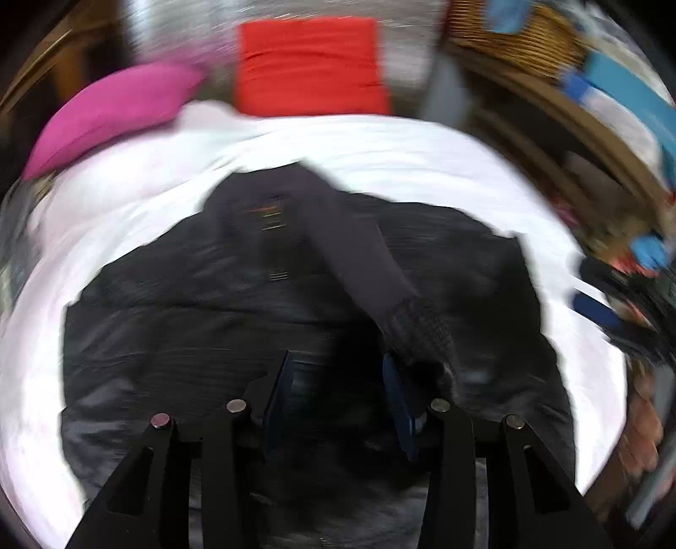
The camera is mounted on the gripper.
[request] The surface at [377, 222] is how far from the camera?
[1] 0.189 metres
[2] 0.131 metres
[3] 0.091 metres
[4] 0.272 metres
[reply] [4] 0.272 metres
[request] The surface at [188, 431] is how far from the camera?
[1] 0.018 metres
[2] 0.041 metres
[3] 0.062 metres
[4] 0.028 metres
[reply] [3] 0.062 metres
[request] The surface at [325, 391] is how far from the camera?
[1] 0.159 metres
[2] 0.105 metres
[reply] [1] 0.159 metres
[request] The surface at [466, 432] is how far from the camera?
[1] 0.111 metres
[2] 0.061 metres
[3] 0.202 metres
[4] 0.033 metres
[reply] [2] 0.061 metres
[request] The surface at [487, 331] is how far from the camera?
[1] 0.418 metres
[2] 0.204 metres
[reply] [2] 0.204 metres
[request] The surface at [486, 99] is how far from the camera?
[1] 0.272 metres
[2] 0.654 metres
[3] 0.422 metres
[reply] [2] 0.654 metres
